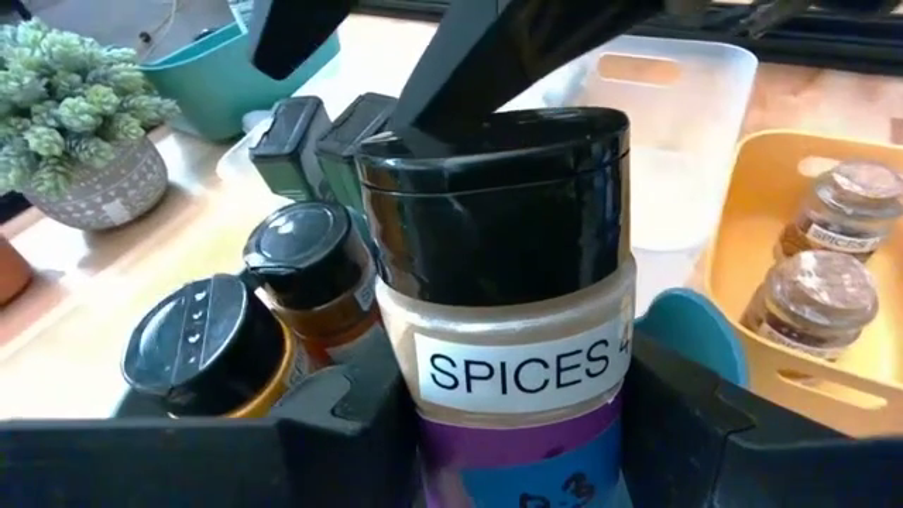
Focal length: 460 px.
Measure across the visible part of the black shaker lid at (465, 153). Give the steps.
Actual span ≈ 3.9 cm
Endpoints: (358, 167), (627, 134)
Span in the image = √((627 - 358)² + (167 - 134)²) = 271 px
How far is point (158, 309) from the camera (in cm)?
15.2
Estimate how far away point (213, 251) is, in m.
0.340
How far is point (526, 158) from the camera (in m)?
0.058
